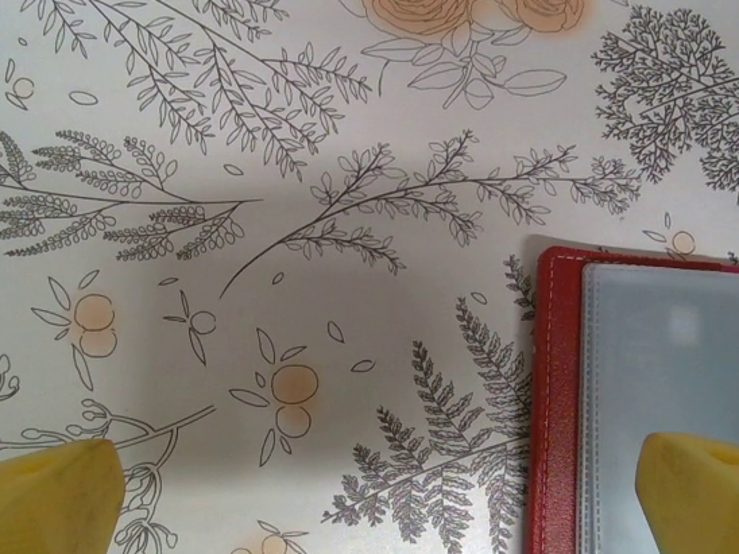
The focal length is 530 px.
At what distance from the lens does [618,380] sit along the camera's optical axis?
14.7cm

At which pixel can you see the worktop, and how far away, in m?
(273,213), 0.150 m

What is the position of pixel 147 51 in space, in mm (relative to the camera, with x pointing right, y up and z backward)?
(-65, 66, -152)

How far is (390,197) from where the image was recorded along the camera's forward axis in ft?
0.506

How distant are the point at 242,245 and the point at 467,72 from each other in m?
0.087

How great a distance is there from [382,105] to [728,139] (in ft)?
0.370

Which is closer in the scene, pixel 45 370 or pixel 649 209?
pixel 45 370

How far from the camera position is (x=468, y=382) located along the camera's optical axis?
15.1cm

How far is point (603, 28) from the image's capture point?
16.7 centimetres

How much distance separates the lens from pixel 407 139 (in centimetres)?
15.7

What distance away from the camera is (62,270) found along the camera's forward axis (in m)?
0.143

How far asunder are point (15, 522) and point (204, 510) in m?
0.078

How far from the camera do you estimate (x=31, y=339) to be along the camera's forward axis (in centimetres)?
14.1

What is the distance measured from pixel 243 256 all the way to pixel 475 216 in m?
0.069

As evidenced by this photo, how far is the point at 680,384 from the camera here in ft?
0.498

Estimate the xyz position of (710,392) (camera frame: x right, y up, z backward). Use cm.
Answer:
(10.0, -3.4, -15.3)
